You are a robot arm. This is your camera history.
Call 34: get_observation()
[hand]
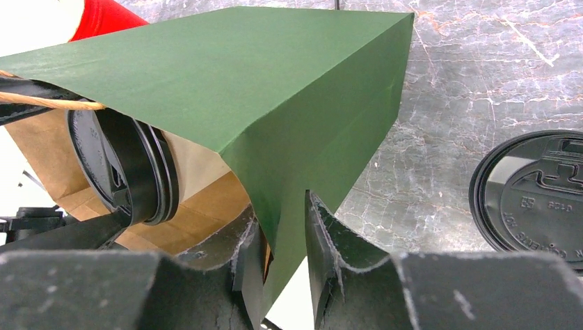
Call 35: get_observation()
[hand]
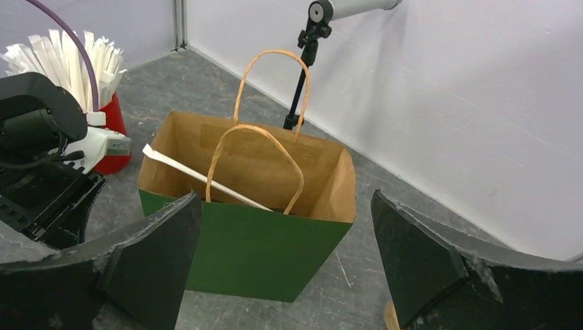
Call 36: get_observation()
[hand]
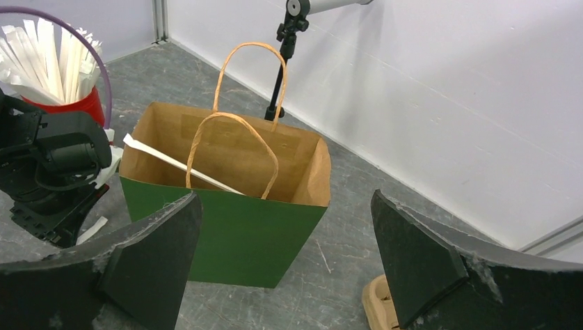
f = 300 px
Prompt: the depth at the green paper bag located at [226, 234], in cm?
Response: The depth is 36.1 cm.

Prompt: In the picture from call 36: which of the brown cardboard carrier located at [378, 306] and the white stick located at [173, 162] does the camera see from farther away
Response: That's the brown cardboard carrier.

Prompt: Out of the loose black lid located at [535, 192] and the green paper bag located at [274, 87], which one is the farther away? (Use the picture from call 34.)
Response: The loose black lid is the farther one.

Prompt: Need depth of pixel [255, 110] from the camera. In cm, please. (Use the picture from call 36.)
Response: Pixel [255, 110] sits about 81.0 cm away.

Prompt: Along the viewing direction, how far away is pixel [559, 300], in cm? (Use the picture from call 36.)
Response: Its depth is about 5.0 cm.

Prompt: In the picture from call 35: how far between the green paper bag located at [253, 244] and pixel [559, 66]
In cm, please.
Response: Around 57.7 cm, point to point.

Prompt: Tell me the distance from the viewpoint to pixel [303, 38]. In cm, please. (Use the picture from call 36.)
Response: Estimated at 72.9 cm.

